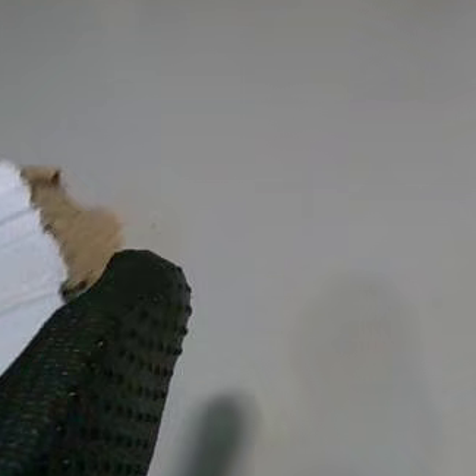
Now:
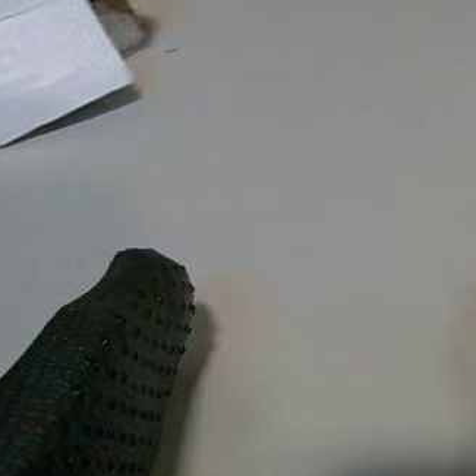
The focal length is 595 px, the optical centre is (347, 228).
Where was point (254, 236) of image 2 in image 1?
out of view
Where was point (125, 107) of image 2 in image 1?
hidden
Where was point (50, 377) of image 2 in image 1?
on the gripper
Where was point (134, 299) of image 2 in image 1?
on the gripper
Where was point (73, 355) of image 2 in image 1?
on the gripper
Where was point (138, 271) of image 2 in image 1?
on the gripper
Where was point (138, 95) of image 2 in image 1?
hidden
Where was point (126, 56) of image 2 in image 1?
hidden
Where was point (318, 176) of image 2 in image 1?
out of view
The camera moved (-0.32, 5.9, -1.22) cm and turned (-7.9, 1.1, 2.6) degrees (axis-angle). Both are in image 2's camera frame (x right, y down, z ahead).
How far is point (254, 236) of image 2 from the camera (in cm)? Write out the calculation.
In image 1: out of view, so can't triangulate
Depth by eye ≈ 11.8 cm
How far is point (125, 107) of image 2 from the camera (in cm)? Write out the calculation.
In image 1: hidden, so can't triangulate
Depth by eye ≈ 15.4 cm
